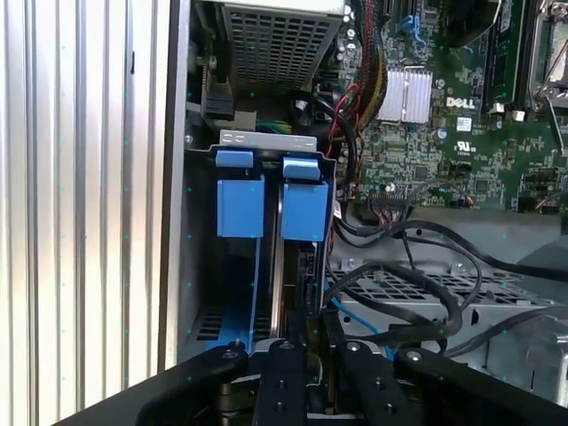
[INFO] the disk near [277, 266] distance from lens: 0.169 m
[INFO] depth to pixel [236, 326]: 0.225 m
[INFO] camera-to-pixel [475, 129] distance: 0.308 m
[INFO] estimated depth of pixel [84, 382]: 0.310 m
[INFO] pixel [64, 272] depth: 0.303 m
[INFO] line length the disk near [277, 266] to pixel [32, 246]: 0.248 m
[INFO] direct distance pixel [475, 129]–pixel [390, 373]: 0.282 m
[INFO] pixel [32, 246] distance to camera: 0.298 m
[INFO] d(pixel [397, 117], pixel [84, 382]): 0.358 m
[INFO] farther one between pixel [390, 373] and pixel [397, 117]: Pixel [397, 117]
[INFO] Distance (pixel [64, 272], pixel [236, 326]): 0.179 m
